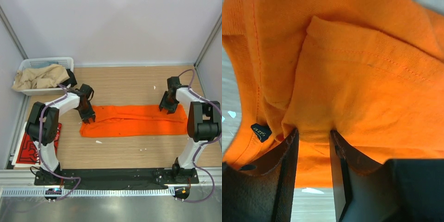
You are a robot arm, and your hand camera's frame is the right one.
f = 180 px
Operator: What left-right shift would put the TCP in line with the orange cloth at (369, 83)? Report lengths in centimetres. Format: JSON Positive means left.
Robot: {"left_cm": -4.0}
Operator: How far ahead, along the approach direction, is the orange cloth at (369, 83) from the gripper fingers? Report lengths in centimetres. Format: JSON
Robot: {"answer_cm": 1.8}
